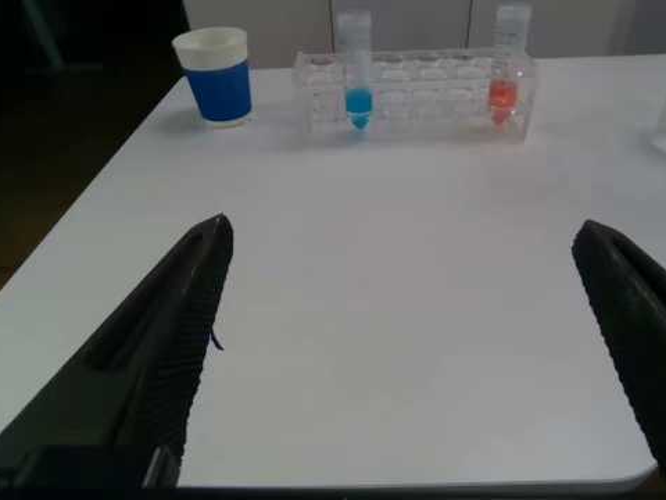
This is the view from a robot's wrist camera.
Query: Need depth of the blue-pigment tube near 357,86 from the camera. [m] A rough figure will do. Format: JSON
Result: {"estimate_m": 0.44}
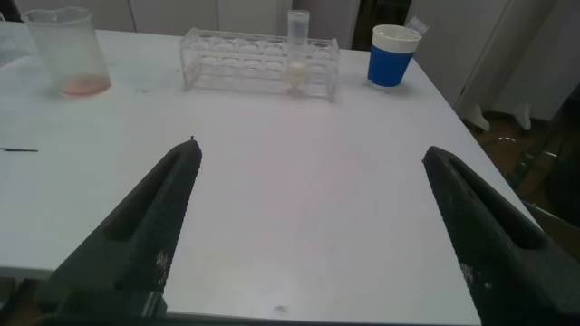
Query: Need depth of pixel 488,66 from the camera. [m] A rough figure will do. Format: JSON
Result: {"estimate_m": 1.47}
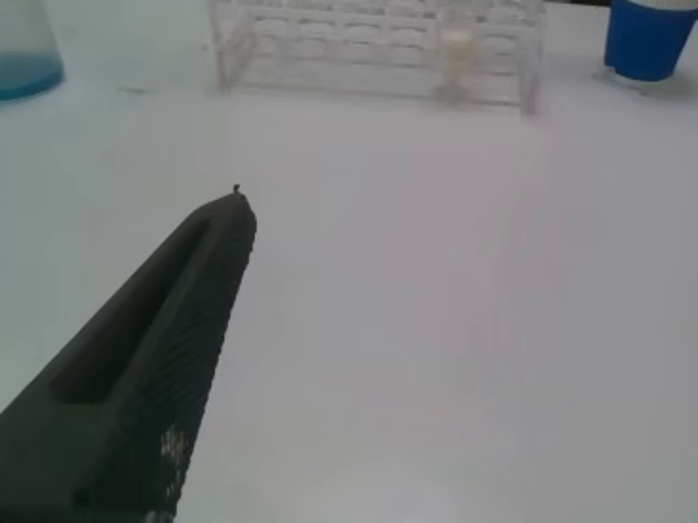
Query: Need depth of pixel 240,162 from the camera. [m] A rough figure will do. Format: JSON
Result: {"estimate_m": 0.41}
